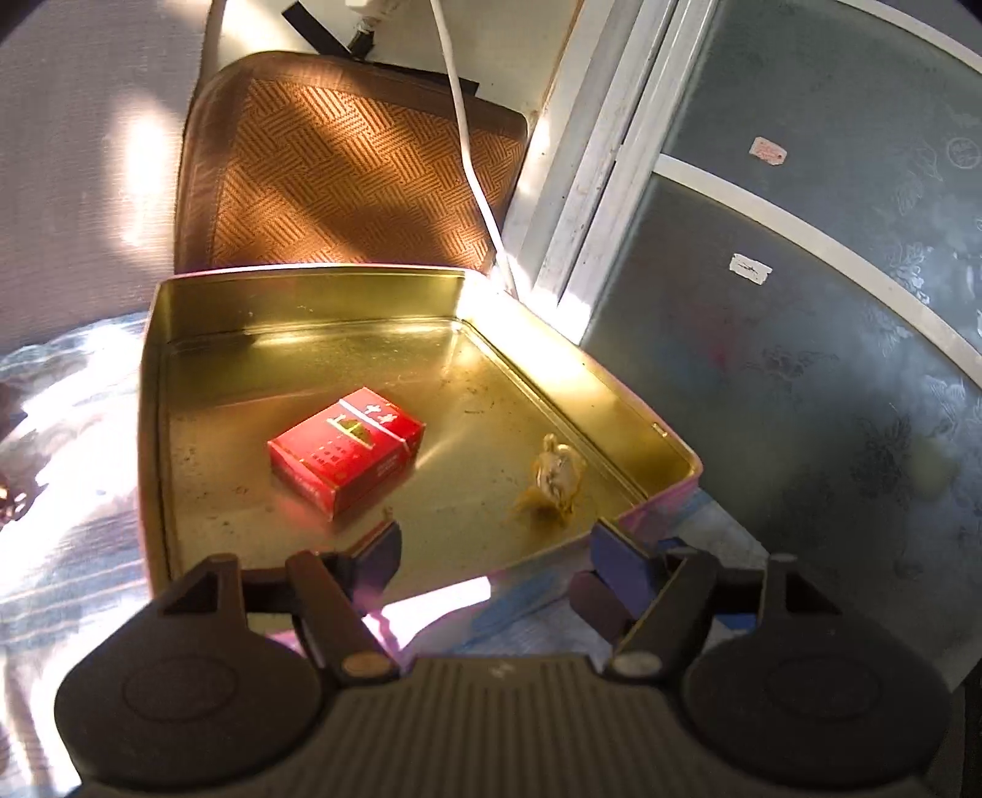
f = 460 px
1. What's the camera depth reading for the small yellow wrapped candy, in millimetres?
296 mm.
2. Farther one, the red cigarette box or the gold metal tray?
The gold metal tray.
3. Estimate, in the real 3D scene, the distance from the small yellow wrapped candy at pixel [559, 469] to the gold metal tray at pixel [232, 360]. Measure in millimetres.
267 mm.
